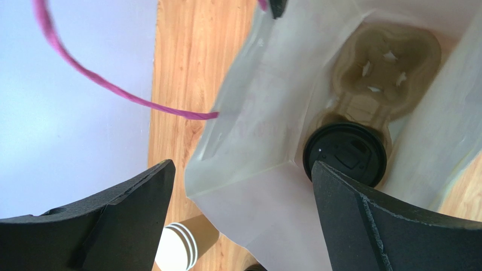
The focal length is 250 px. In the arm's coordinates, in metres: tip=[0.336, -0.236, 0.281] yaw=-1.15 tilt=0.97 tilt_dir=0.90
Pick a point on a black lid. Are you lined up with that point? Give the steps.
Black lid: pixel (359, 165)
Spot straight below the gripper: (341, 142)
Gap right in the picture ~ 0.034 m
Gap up in the picture ~ -0.021 m
Picture right, in the arm's axes = (cos(yaw), sin(yaw)) = (cos(-1.15), sin(-1.15)) = (0.408, -0.913)
Picture up, in the arm's axes = (-sin(yaw), cos(yaw)) = (0.913, 0.408)
Move = gap right * picture right + gap up * picture up = 0.034 * (0.408, -0.913) + (-0.021) * (0.913, 0.408) = (-0.005, -0.040) m
New position = tip + move = (0.336, -0.236) + (-0.005, -0.040) = (0.331, -0.276) m
Distance to move = sqrt((-0.005)**2 + (-0.040)**2) = 0.040 m
Lined up (within 0.02 m)? 0.040 >= 0.02, so no
